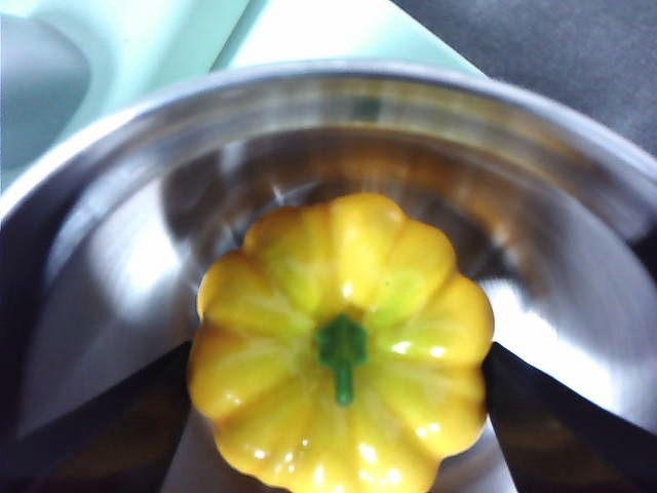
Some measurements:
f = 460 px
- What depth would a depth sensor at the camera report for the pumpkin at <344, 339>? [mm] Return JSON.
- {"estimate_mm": 104}
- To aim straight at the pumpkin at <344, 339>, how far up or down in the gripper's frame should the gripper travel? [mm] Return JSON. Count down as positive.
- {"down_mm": -15}
